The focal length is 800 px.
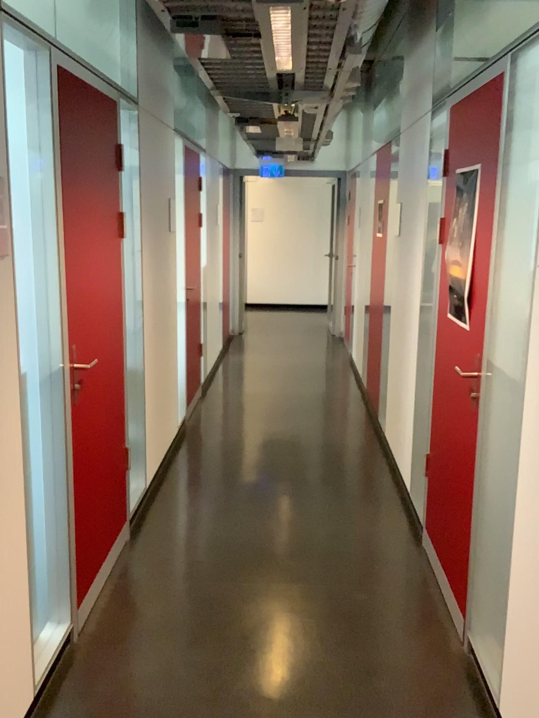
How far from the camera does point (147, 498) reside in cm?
453

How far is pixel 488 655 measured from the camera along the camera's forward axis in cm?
276

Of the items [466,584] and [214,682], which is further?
[466,584]

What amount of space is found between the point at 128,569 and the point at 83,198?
1694 mm

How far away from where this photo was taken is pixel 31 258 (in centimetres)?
249

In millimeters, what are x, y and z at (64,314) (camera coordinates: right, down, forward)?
(-721, -156, 2847)

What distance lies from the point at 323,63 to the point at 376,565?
89.8 inches

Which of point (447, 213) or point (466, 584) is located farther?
point (447, 213)

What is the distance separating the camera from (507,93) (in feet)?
9.31

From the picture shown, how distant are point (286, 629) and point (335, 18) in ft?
7.65

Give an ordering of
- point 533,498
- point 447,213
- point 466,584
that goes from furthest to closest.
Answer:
point 447,213 > point 466,584 > point 533,498

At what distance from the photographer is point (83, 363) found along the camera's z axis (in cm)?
309

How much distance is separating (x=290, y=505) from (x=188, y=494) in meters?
0.60

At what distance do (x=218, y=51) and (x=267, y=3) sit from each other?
1.00m

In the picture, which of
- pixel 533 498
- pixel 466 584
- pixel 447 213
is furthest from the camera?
pixel 447 213

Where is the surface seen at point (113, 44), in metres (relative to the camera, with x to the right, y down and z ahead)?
(-0.73, -1.47, 3.80)

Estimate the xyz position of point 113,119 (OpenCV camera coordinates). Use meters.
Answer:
(-0.68, -1.05, 3.56)

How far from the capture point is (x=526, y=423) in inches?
90.3

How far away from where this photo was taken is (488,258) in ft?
9.56

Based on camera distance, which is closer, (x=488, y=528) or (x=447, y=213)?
(x=488, y=528)

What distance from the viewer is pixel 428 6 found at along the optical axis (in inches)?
171

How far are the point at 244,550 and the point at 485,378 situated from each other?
5.17ft

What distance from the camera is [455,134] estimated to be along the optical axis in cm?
322
